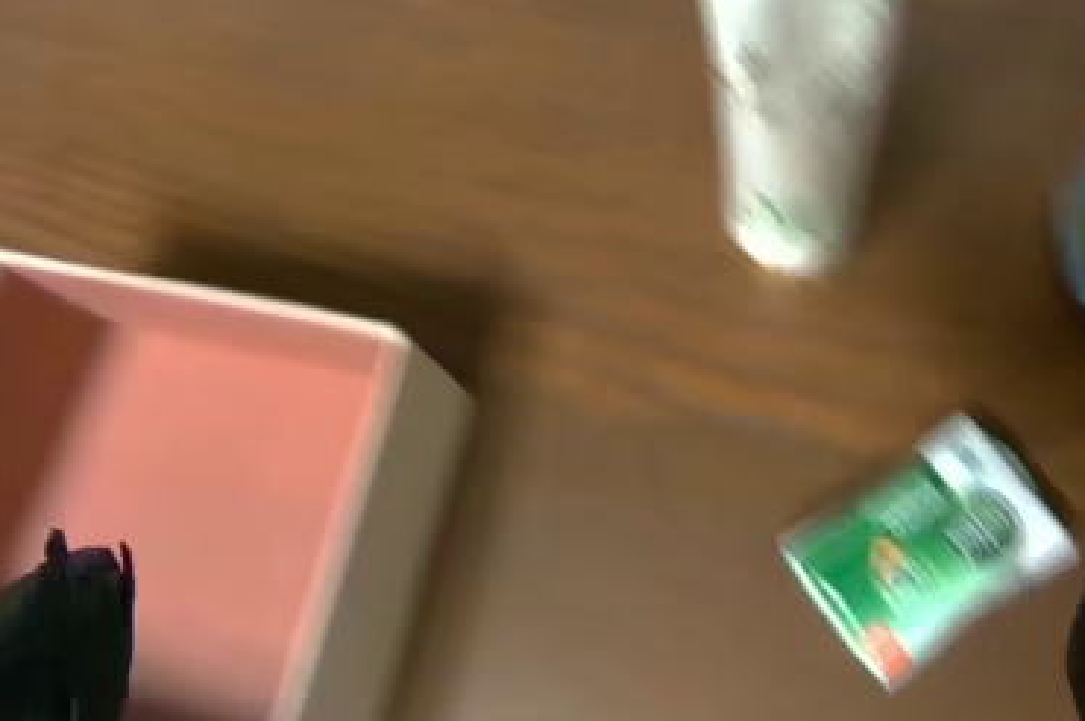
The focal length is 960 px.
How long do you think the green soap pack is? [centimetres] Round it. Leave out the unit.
9
